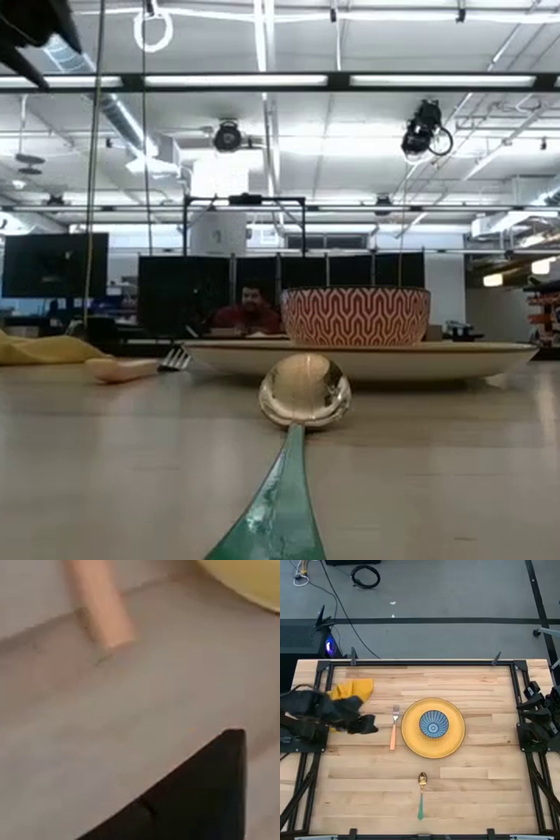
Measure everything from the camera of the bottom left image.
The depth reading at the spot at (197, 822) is 68 mm.
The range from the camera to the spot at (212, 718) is 349 mm.
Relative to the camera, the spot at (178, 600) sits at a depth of 322 mm.
